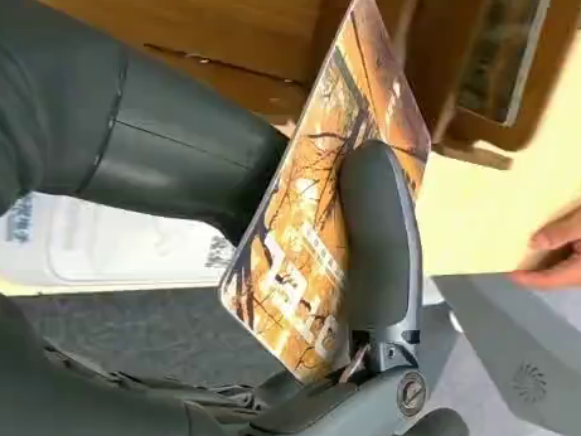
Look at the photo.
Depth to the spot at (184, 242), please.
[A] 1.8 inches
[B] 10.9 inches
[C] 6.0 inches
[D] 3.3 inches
B

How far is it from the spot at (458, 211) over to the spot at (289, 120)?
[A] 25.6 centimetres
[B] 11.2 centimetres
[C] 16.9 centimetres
A

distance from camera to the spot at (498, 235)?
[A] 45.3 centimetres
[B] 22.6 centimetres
A

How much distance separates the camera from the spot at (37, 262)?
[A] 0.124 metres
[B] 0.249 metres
B

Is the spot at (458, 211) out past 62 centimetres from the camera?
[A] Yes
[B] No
B

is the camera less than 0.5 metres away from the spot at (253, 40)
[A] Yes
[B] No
A

